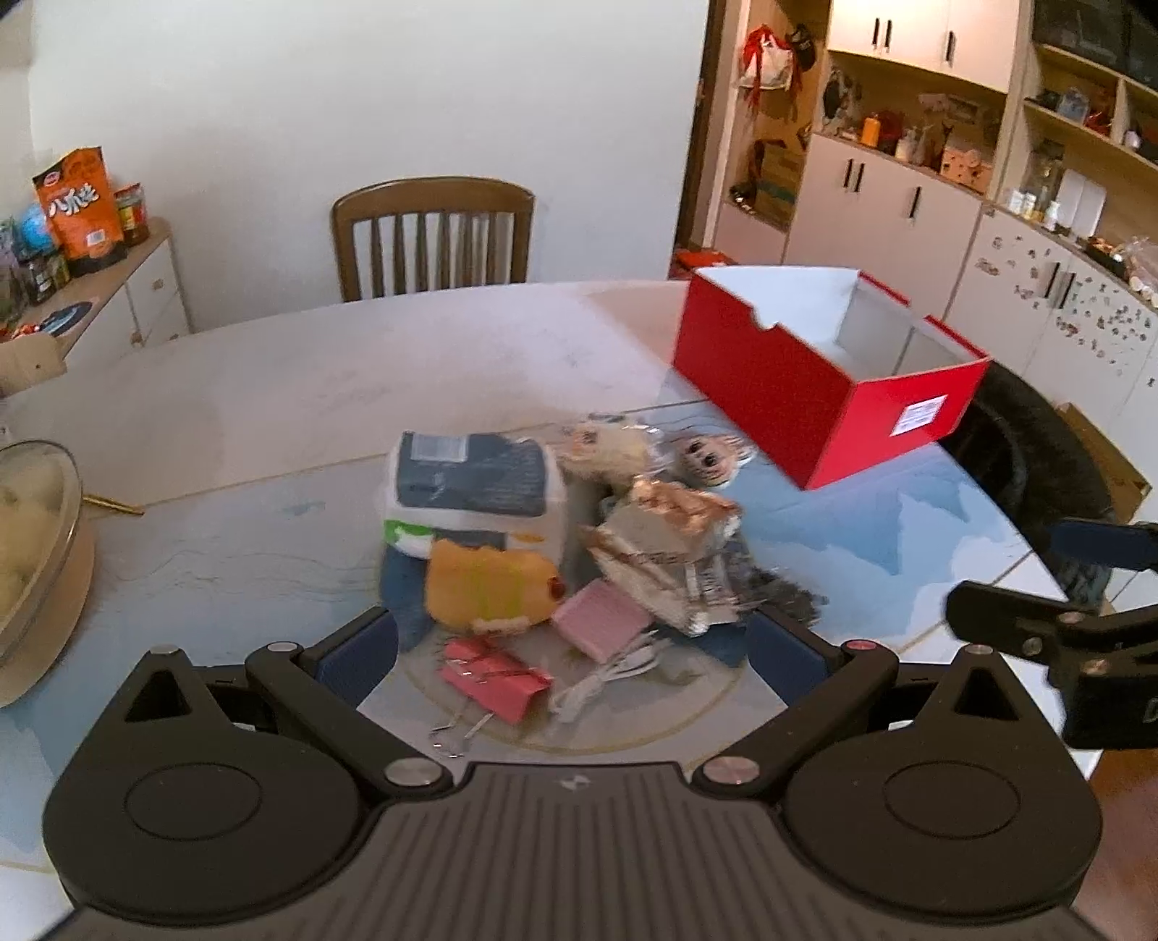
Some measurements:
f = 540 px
Prompt: From this photo, how wide is the yellow plush near (x=489, y=591)?
Response: 4.7 cm

Prompt: Compute the depth of the silver foil bag near (x=663, y=554) in camera coordinates.
Response: 29.9 cm

Prompt: how long the yellow plush near (x=489, y=591) is?
Response: 7.4 cm

Prompt: Please report the distance between the lens and the red clip packet near (x=493, y=677).
Response: 26.1 cm

